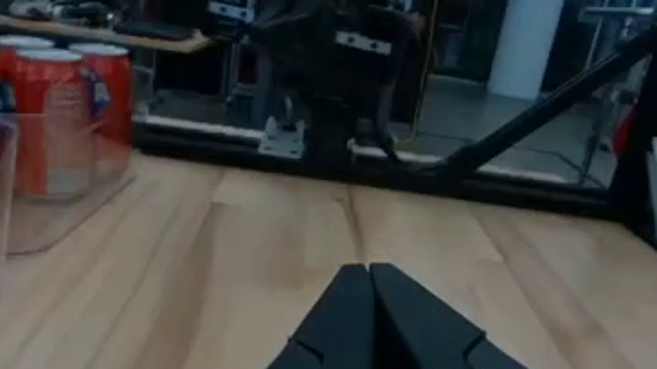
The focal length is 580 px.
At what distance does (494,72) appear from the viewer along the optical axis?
16.068 feet

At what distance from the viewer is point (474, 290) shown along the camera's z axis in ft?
1.57

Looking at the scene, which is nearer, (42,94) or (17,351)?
(17,351)

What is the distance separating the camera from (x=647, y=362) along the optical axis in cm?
41.3

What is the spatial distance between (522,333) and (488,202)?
304 mm

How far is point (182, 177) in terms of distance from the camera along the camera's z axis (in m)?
0.62

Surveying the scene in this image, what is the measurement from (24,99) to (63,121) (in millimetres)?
34

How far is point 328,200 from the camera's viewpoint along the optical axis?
62.6cm

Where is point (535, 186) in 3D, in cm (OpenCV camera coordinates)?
(25.7, 0.3, 73.2)

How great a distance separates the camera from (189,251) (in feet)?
1.51

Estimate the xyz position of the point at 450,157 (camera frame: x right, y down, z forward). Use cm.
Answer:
(14.7, -3.2, 70.9)

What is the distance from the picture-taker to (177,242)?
47.0 centimetres

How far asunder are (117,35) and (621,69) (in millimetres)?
2081

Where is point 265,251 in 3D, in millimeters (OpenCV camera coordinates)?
(-53, 55, 483)

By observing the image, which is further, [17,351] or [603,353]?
[603,353]

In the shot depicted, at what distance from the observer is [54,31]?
2.26 metres

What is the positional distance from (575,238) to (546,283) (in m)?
0.15

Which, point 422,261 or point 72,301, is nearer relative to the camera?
point 72,301

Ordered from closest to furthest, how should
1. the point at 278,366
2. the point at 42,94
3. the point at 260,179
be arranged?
the point at 278,366 < the point at 42,94 < the point at 260,179

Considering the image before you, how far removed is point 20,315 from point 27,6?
2.42 meters

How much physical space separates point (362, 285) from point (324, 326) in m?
0.02

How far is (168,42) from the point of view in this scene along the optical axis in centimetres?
234.6

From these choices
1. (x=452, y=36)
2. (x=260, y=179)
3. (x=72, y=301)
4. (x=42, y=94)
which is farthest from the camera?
(x=452, y=36)
